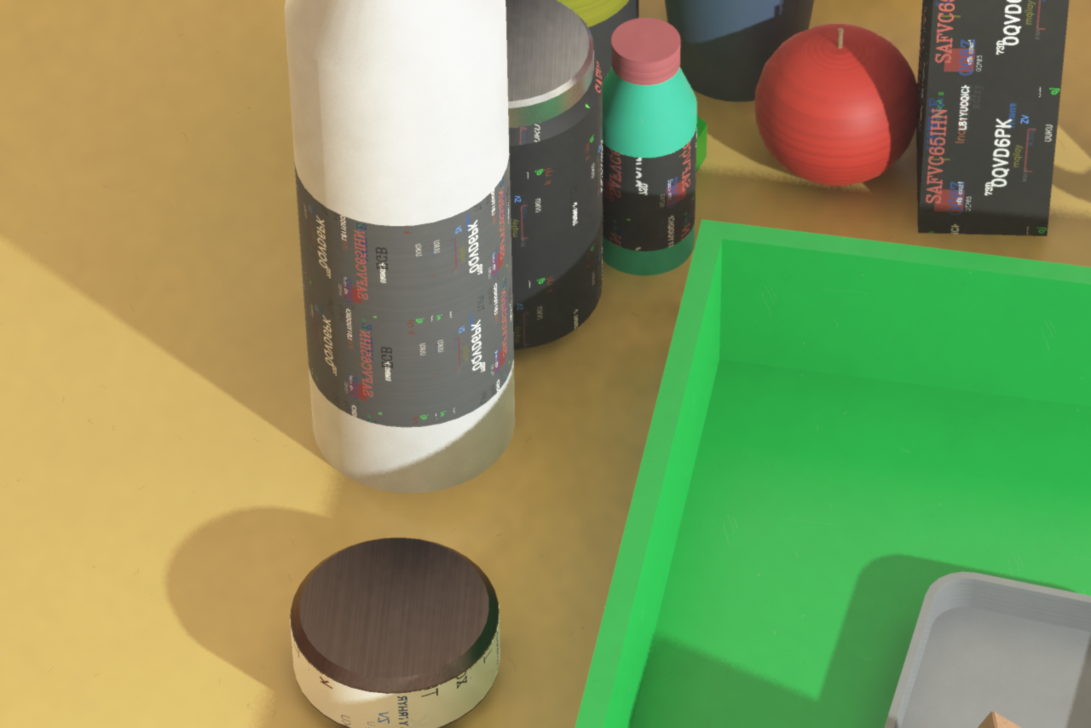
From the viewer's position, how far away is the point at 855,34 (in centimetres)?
197.4

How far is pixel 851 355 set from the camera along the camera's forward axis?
190.0 centimetres

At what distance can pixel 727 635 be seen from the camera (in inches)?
70.90

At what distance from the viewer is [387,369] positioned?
5.952ft

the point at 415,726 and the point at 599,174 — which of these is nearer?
the point at 415,726

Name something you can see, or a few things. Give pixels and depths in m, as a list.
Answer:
- bottle (648,152): 1.909 m

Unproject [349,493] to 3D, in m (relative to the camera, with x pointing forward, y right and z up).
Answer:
(1.866, -0.084, -0.055)

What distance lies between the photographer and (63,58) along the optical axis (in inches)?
81.60

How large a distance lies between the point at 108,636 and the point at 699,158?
0.382 m

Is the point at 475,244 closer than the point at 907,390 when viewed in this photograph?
Yes

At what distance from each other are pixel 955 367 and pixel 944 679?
0.565ft

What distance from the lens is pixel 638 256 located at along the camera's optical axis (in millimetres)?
1952

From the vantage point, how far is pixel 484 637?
5.776 ft

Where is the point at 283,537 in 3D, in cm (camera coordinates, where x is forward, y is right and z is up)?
(184.8, -11.1, -7.3)

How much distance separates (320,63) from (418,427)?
19.6 cm

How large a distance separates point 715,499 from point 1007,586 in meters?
0.139

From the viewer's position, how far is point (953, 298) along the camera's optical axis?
6.120 feet
